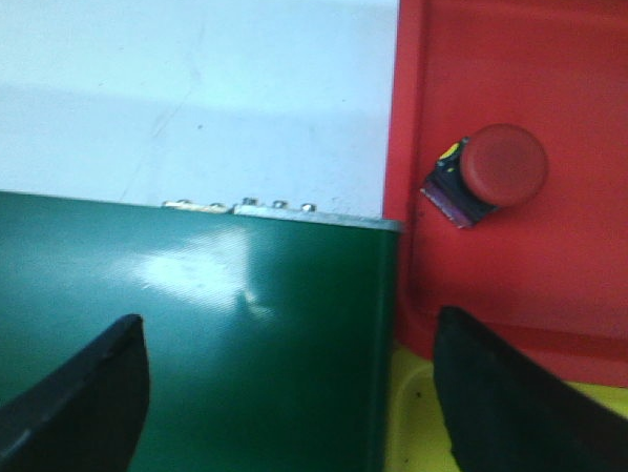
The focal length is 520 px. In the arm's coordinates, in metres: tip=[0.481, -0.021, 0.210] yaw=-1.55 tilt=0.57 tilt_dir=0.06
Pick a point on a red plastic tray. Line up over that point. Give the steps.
Red plastic tray: at (530, 56)
Spot straight below the gripper: (308, 337)
Gap right in the picture ≈ 0.139 m
Gap up in the picture ≈ 0.161 m
Picture right, in the arm's axes = (cos(yaw), sin(yaw)) = (cos(-1.55), sin(-1.55)) = (0.021, -1.000)
Picture up, in the arm's axes = (-sin(yaw), cos(yaw)) = (1.000, 0.021)
Move = gap right × picture right + gap up × picture up = 0.139 × (0.021, -1.000) + 0.161 × (1.000, 0.021) = (0.164, -0.136) m
Goal = tip + move = (0.481, -0.021) + (0.164, -0.136) = (0.645, -0.157) m
Distance to move = √(0.164² + (-0.136)²) = 0.213 m
Lined up before moving (within 0.02 m)? 0.213 ≥ 0.02, so no
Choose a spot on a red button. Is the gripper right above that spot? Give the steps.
Red button: at (503, 161)
Spot straight below the gripper: (308, 337)
Gap right in the picture ≈ 0.089 m
Gap up in the picture ≈ 0.074 m
Picture right, in the arm's axes = (cos(yaw), sin(yaw)) = (cos(-1.55), sin(-1.55)) = (0.021, -1.000)
Picture up, in the arm's axes = (-sin(yaw), cos(yaw)) = (1.000, 0.021)
Move = gap right × picture right + gap up × picture up = 0.089 × (0.021, -1.000) + 0.074 × (1.000, 0.021) = (0.076, -0.087) m
Goal = tip + move = (0.481, -0.021) + (0.076, -0.087) = (0.557, -0.108) m
Distance to move = √(0.076² + (-0.087)²) = 0.116 m
Lined up (within 0.02 m)? 0.116 ≥ 0.02, so no
